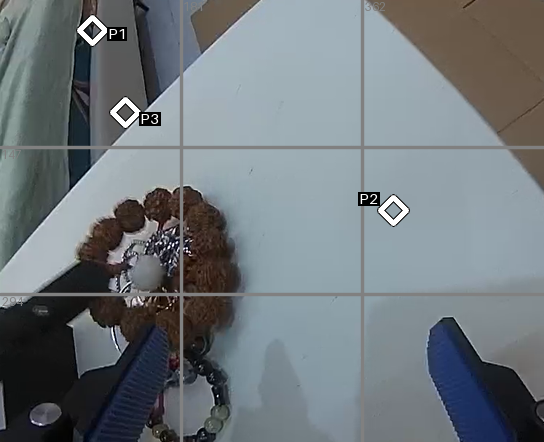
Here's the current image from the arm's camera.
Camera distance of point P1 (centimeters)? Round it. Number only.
106
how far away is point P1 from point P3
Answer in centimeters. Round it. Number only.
34
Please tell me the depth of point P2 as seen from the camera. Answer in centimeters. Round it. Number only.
18
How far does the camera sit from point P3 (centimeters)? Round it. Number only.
93
